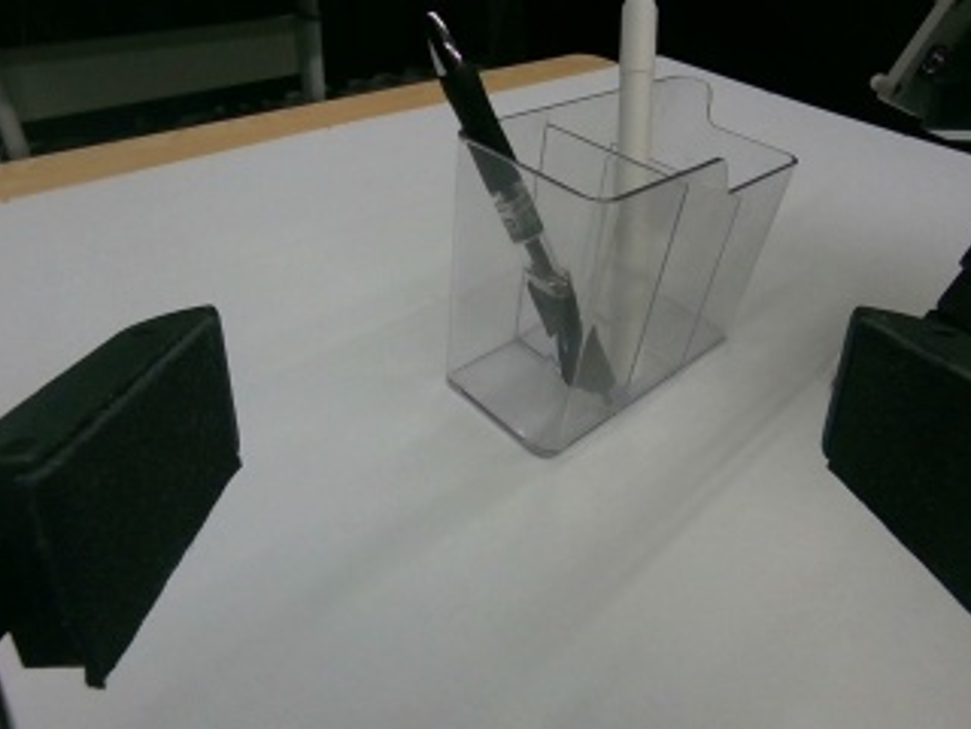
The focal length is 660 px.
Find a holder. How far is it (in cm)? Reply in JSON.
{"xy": [638, 299], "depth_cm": 22.0}
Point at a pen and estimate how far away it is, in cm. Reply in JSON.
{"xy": [581, 356], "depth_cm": 21.5}
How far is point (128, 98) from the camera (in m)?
1.547
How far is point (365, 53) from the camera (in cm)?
241.9
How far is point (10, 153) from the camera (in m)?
1.435
